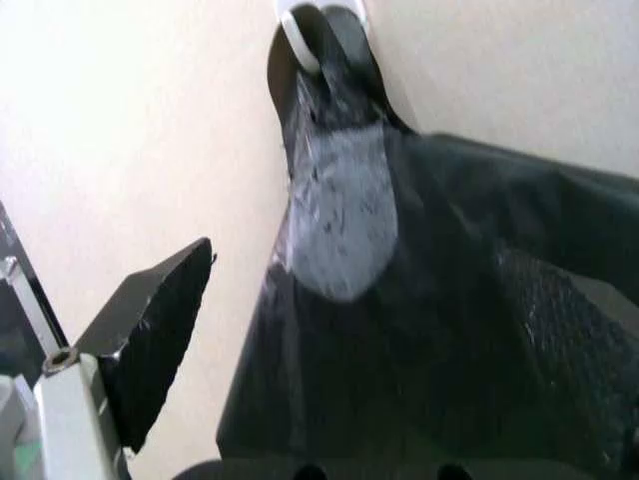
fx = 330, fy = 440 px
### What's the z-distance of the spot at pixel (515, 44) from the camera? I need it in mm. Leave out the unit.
150

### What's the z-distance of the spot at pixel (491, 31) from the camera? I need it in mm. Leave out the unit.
154

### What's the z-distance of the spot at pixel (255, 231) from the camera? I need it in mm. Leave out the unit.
268

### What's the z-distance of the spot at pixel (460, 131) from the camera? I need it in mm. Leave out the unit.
173

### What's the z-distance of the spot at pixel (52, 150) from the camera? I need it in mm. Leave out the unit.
398

